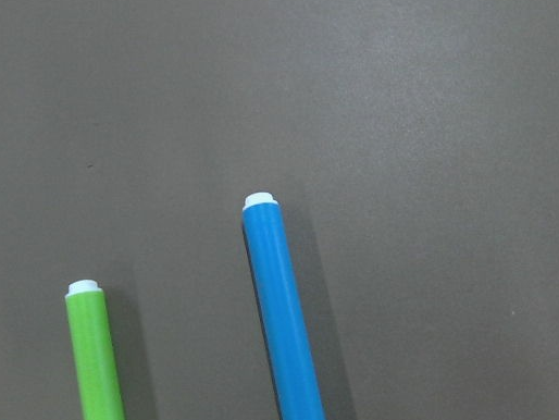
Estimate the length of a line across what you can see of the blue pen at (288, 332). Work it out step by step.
True span ~ 1.6 cm
Edges: (265, 337), (305, 329)
Span in the image = sqrt((305 - 265)**2 + (337 - 329)**2) = 41 px
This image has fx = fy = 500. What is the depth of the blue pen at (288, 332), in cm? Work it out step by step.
Depth = focal length * true span / span in the image = 500 * 1.6 / 41 = 19.5 cm
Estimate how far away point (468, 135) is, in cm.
21.5
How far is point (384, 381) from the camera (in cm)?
19.4
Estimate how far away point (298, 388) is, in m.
0.186
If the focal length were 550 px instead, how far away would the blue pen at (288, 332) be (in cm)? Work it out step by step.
Depth = focal length * true span / span in the image = 550 * 1.6 / 41 = 21.5 cm
